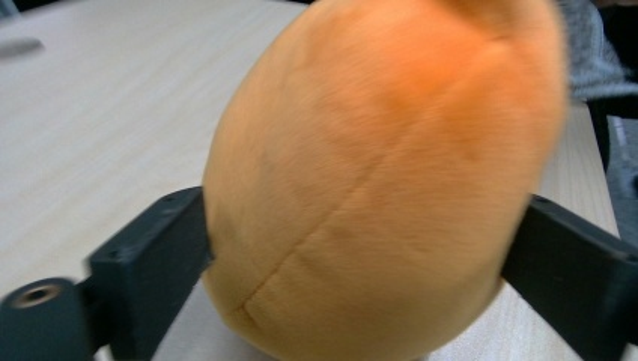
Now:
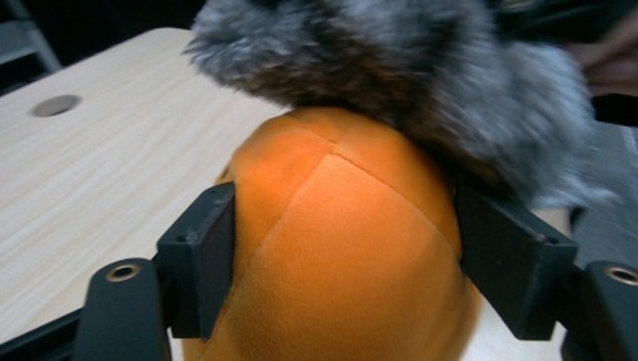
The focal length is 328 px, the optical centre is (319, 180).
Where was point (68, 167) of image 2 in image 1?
[22, 114]
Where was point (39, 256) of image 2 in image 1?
out of view
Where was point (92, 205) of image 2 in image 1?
[49, 155]
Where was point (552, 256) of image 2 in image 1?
on the gripper
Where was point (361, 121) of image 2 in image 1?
out of view
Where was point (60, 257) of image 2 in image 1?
[3, 212]
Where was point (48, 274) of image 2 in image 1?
out of view
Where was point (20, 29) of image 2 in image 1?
out of view
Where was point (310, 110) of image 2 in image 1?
out of view
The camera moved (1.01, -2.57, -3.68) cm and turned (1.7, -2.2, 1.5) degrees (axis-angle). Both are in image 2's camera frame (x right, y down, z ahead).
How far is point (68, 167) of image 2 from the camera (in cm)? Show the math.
In image 1: (22, 114)
Lens distortion: small
Without the rotation = (22, 114) rotated by (-1.7, 2.2, -1.5) degrees = (44, 133)
Parallax in y = 133 - 167 = -34 px
Pixels from centre = 133 - 180 = -47 px
Depth = (focal length * move down - pixels from centre * move ahead) / parallax = (328 * (-2.57) - (-47) * (-3.68)) / (-34) = (-842.96 - 172.96) / (-34) = -1015.92 / (-34) = 29.9 cm
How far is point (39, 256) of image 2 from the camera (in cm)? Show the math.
In image 1: out of view, so can't triangulate
Estimated depth: about 22.6 cm
